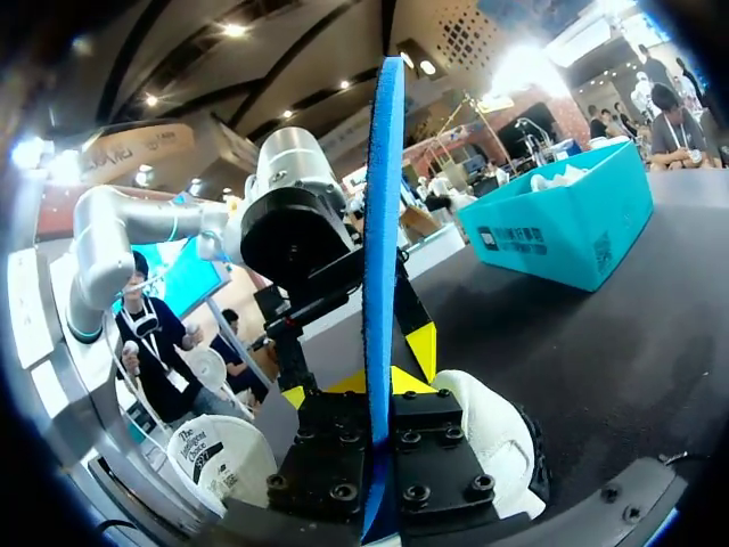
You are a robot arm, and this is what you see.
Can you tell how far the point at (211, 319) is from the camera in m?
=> Around 2.48 m
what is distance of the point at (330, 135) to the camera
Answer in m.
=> Around 5.73 m
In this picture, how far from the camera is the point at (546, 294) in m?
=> Around 0.29 m
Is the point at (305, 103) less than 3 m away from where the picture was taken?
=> No
